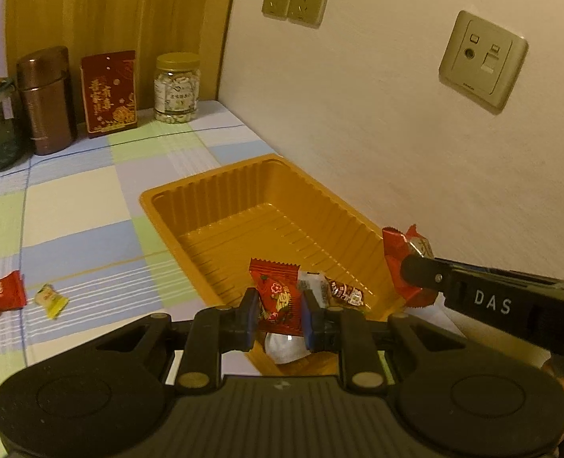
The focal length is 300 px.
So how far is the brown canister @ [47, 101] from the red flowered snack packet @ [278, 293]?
53.7 centimetres
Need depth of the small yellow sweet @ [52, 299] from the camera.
24.2 centimetres
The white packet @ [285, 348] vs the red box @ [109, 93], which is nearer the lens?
the white packet
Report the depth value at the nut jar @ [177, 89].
51.7 centimetres
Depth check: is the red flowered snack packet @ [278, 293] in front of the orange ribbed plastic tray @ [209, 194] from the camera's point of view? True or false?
true
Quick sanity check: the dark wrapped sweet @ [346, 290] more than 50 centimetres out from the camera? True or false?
false
